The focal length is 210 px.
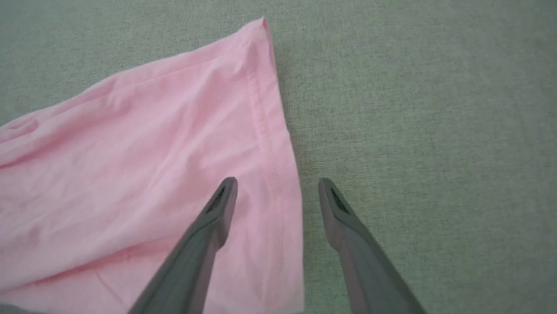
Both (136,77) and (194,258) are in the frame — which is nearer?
(194,258)

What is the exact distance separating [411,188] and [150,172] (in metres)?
0.16

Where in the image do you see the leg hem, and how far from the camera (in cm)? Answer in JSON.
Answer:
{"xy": [265, 131], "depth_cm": 13.5}

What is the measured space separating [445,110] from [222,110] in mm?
141

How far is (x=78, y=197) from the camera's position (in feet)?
0.45

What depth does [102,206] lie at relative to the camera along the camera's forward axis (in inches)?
5.31

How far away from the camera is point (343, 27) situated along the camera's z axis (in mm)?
155

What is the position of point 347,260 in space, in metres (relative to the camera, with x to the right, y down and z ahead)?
(0.023, 0.035, 0.071)

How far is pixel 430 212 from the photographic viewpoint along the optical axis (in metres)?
0.12

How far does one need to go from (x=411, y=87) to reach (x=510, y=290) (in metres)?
0.12

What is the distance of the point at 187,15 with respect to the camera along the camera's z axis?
0.592 feet

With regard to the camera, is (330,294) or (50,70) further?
(50,70)

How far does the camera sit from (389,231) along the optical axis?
118 mm

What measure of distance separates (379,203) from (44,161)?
0.734 feet

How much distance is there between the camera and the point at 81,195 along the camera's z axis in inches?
5.41

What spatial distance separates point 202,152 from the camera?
0.443 feet

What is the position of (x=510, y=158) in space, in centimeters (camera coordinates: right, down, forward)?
(13.8, 0.2, 12.0)

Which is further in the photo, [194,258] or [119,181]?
[119,181]
